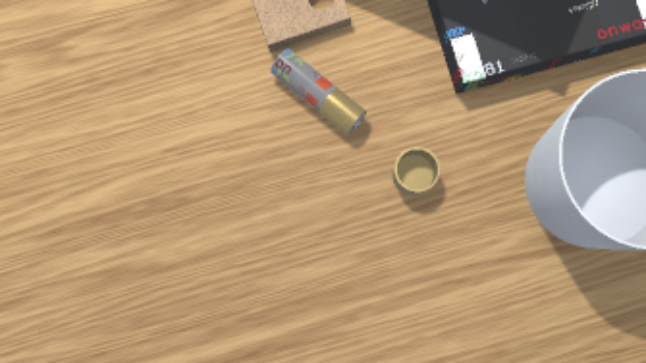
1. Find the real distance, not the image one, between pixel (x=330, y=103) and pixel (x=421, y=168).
7.7 centimeters
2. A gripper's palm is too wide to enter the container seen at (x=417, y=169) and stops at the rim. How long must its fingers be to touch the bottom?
1.6 centimeters
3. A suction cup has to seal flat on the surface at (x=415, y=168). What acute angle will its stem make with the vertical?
1 deg
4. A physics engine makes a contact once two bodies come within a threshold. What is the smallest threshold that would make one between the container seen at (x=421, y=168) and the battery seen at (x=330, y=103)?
3.6 centimeters
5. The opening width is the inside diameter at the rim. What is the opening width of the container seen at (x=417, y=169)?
2.7 centimeters
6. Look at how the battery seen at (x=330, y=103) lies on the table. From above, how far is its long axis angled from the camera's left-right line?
40 deg
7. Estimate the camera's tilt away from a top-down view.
10 deg
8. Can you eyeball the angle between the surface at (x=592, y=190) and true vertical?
90 deg
